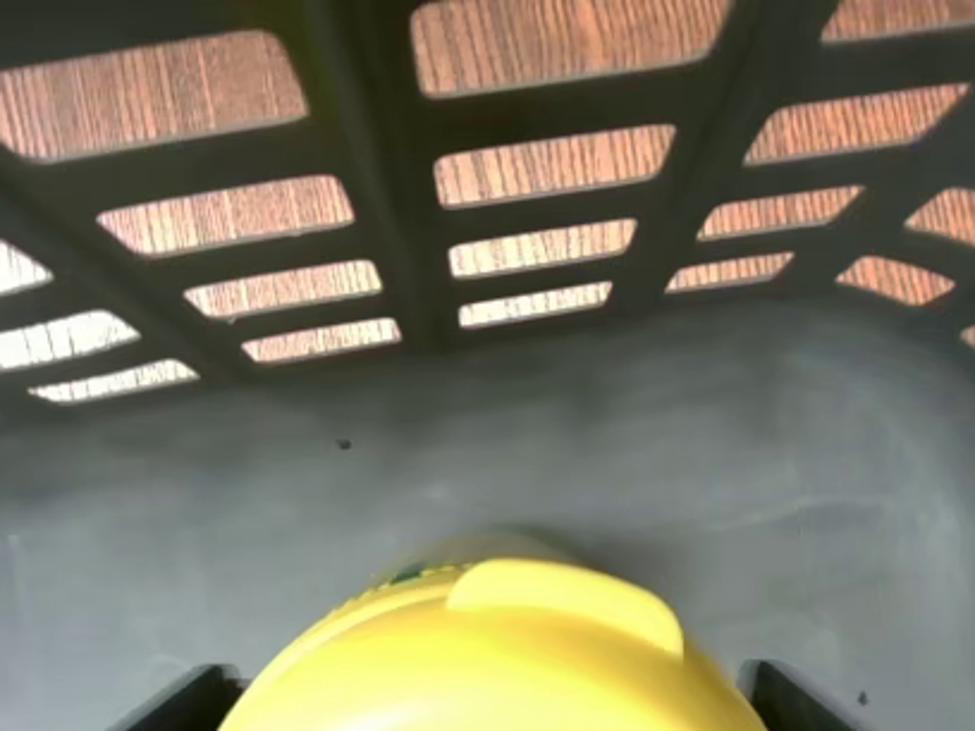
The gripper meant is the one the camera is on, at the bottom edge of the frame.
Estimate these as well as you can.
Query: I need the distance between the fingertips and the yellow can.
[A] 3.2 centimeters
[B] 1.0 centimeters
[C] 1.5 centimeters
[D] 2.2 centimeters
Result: [A]
